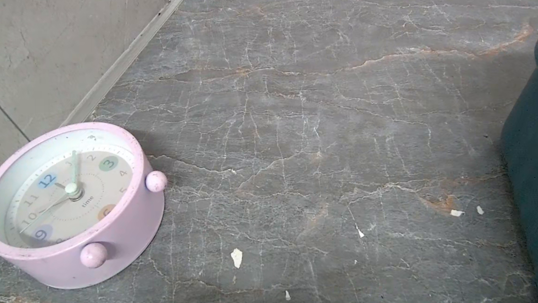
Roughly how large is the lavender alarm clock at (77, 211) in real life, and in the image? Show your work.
Physical span ~ 9.2 cm
Endpoints: (22, 147), (125, 267)
Span in pixels = sqrt((125 - 22)**2 + (267 - 147)**2) = 158 px
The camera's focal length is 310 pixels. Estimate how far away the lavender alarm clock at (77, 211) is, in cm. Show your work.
Depth = focal length * physical span / span in pixels = 310 * 9.2 / 158 = 18.1 cm
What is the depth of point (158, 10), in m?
0.415
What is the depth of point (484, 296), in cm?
15.7
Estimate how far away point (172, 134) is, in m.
0.235
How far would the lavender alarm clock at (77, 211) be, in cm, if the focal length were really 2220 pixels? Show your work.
Depth = focal length * physical span / span in pixels = 2220 * 9.2 / 158 = 129.3 cm
